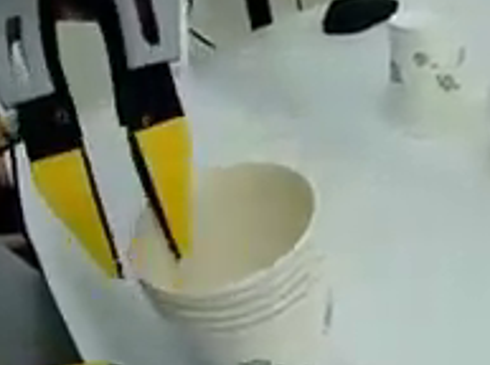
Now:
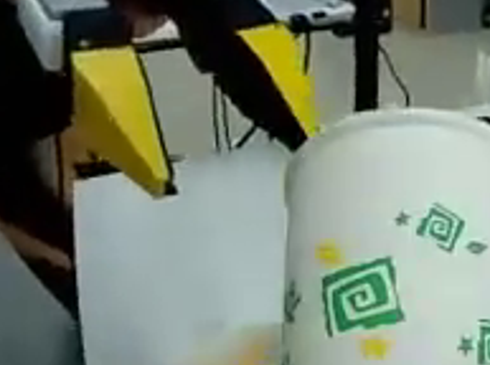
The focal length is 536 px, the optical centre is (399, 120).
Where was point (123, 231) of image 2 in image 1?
hidden
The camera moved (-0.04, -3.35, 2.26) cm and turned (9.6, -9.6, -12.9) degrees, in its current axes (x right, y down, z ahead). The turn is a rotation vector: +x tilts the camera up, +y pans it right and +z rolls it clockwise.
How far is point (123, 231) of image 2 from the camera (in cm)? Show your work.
Match in image 1: hidden, so can't triangulate
Estimated depth ≈ 42.0 cm
